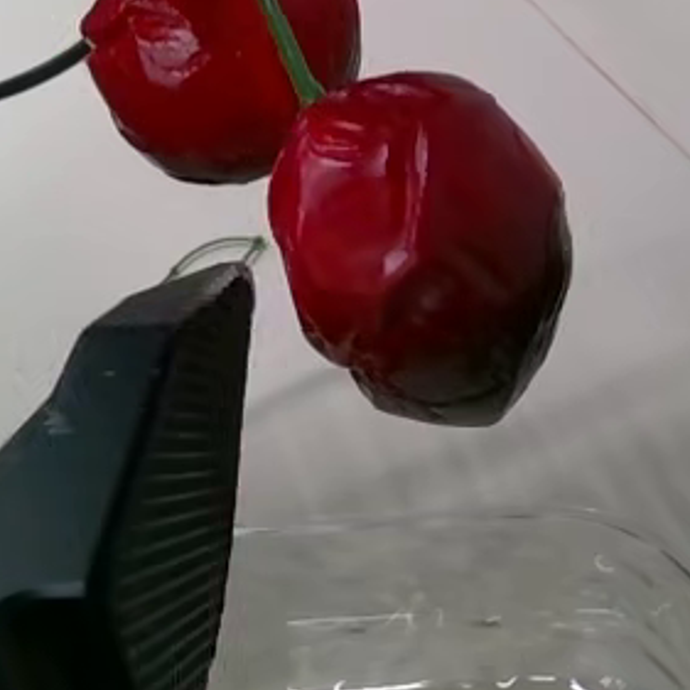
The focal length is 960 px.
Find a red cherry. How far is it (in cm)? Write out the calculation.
Pixel: (418, 222)
Endpoints: (421, 74), (421, 418)
Span in pixels = 418 - 74 = 344 px
Physical span ~ 3.2 cm
Depth = focal length * physical span / span in pixels = 960 * 3.2 / 344 = 8.9 cm
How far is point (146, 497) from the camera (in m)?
0.063
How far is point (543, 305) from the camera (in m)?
0.090
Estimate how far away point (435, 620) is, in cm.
27.9
